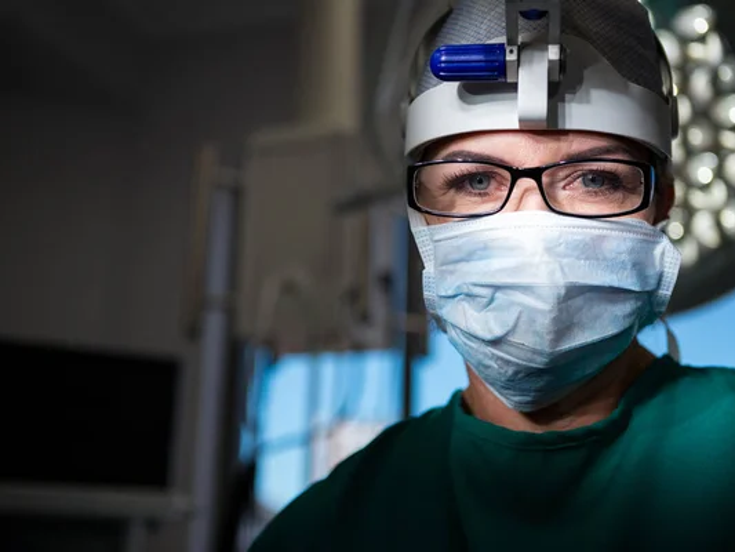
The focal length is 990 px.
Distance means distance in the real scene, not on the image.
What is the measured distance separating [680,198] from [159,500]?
205 cm

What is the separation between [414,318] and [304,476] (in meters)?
2.20

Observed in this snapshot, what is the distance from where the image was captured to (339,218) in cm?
223

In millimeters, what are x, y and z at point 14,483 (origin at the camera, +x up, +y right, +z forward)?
(-613, -1043, 2918)

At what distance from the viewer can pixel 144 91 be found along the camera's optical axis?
4506 mm

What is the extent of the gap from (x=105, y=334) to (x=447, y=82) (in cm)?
368

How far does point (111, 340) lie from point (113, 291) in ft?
0.70

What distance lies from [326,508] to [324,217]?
52.2 inches

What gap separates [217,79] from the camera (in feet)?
14.4

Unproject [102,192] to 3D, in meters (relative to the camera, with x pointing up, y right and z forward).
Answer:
(0.37, -1.18, 4.42)

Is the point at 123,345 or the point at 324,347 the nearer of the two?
the point at 324,347

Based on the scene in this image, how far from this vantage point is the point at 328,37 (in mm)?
2272

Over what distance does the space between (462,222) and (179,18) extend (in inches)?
148

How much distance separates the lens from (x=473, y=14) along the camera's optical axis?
889 millimetres

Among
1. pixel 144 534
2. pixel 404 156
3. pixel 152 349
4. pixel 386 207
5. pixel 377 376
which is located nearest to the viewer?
pixel 404 156

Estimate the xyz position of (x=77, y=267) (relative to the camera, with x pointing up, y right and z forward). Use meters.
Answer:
(0.04, -1.27, 4.33)

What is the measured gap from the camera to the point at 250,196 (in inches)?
94.1

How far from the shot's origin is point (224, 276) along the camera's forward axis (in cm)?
379

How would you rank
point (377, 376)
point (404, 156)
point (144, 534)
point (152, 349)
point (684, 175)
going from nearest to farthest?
point (404, 156)
point (684, 175)
point (144, 534)
point (377, 376)
point (152, 349)

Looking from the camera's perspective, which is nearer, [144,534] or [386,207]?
[386,207]

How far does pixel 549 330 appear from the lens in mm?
819

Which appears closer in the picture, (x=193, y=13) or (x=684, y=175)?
(x=684, y=175)

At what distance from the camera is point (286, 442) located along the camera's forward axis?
304 centimetres
